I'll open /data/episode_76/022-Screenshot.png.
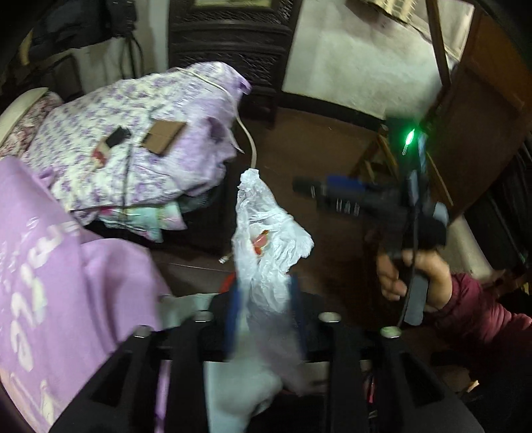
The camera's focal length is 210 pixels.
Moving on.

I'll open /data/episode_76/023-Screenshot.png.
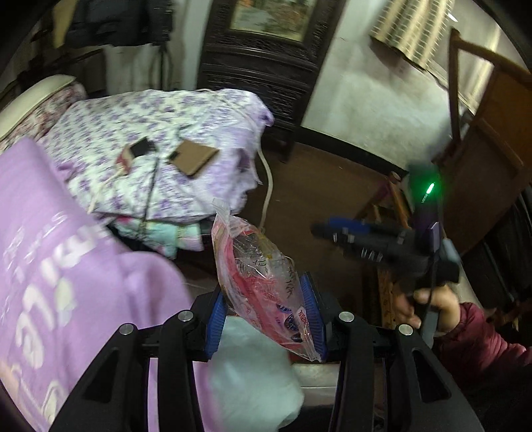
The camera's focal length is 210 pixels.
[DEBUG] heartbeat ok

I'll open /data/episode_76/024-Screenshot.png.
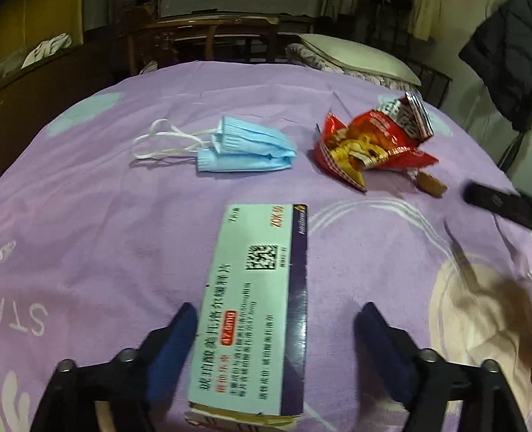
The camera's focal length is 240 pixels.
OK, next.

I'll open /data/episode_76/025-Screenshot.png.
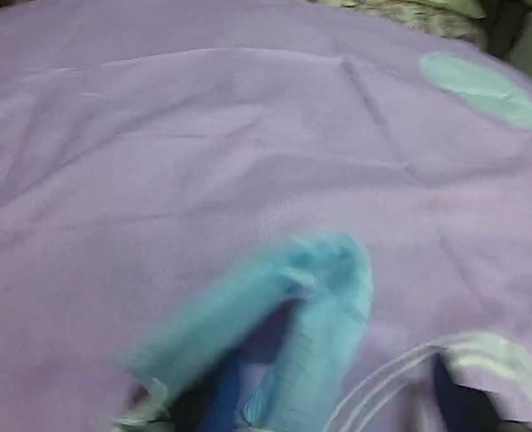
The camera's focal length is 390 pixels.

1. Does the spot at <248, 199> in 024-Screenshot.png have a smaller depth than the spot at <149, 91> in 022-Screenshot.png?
yes
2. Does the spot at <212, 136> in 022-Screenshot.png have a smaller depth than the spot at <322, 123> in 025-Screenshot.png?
no
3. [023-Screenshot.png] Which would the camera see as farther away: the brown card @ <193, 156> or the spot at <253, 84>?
the spot at <253, 84>
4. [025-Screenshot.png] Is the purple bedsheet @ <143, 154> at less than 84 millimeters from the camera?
no
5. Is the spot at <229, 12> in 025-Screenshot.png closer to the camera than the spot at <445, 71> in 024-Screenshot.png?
yes
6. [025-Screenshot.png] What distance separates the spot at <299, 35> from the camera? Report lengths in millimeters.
around 338 millimeters
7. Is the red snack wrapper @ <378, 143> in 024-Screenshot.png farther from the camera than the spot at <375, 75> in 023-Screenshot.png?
no
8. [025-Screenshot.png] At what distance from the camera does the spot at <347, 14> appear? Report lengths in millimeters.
around 445 millimeters
